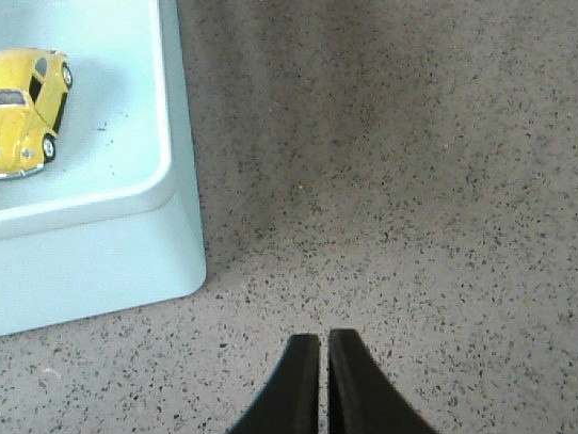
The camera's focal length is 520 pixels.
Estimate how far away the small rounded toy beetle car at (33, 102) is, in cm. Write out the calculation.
Actual size ≈ 8.2 cm
Edge pixels: (33, 49), (33, 172)
Size in the image = 172 − 49 = 123 px
Depth = focal length × actual size ÷ size in the image = 520 × 8.2 ÷ 123 = 34.7 cm
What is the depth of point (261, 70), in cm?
38.8
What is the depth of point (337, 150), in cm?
34.3
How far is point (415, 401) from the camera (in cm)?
25.3
